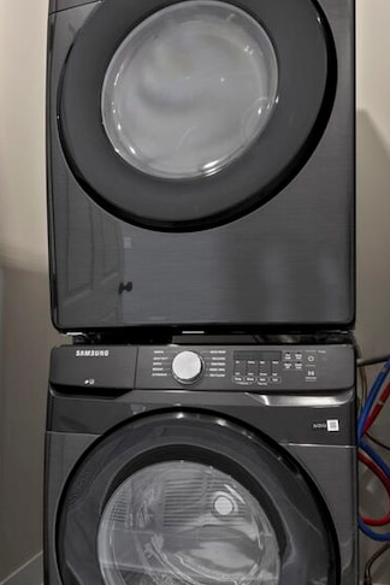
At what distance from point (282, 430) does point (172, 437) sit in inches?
7.9

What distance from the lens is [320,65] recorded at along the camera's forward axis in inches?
48.0

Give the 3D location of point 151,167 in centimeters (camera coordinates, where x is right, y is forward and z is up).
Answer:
(-9, 133, 24)

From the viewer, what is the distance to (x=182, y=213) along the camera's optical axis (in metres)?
1.27

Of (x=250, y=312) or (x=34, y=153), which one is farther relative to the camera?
(x=34, y=153)

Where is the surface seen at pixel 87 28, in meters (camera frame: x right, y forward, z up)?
(-0.22, 1.36, 0.53)

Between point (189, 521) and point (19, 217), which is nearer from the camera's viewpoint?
point (189, 521)

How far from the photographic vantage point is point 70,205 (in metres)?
1.35

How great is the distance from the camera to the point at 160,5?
1.32 metres

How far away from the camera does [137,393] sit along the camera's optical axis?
1256 millimetres

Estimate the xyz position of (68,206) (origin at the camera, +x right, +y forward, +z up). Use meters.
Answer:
(-0.26, 1.35, 0.18)

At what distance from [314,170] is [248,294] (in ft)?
0.81

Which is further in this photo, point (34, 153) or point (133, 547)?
point (34, 153)

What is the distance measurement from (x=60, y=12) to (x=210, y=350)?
2.53 ft

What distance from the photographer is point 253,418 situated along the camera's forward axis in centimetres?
119

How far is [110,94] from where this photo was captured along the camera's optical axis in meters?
1.35

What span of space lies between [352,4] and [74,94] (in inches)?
21.3

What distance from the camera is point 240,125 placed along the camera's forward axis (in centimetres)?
129

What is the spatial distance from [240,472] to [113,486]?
254 millimetres

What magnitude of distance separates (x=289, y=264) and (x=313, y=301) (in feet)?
0.26

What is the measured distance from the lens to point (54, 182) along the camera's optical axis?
53.9 inches
